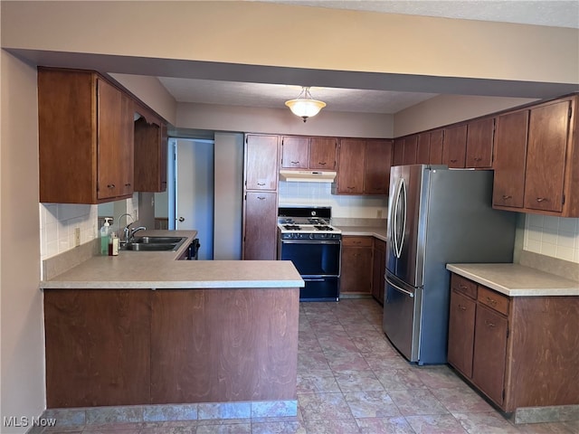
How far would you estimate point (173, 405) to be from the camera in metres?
2.38

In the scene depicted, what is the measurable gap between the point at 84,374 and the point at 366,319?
114 inches

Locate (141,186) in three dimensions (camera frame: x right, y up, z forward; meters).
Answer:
(-1.49, 0.31, 3.80)

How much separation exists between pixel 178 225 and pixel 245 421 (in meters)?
3.61

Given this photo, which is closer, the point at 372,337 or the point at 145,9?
the point at 145,9

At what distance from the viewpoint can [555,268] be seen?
2.79m

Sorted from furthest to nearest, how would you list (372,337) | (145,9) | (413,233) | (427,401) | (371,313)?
(371,313), (372,337), (413,233), (427,401), (145,9)

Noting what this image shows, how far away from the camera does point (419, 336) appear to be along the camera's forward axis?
3172 millimetres

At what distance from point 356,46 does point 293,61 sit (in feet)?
1.17

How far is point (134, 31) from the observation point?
189cm

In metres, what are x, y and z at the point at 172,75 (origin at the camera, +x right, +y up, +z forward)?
(-0.69, 0.84, 2.23)

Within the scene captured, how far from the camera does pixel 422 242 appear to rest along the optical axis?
3.10 m

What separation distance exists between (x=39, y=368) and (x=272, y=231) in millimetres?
3200

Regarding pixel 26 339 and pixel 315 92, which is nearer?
pixel 26 339

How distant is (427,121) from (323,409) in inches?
123

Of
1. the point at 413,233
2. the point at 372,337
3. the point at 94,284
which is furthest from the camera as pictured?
the point at 372,337

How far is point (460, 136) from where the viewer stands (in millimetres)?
3551

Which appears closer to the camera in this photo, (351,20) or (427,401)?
(351,20)

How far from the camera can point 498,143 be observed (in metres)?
3.00

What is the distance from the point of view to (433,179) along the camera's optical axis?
3021 mm

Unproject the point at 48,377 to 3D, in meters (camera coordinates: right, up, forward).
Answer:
(-1.46, -0.97, 2.28)

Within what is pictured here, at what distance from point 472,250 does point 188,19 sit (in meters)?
2.67

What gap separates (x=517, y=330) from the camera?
2422mm
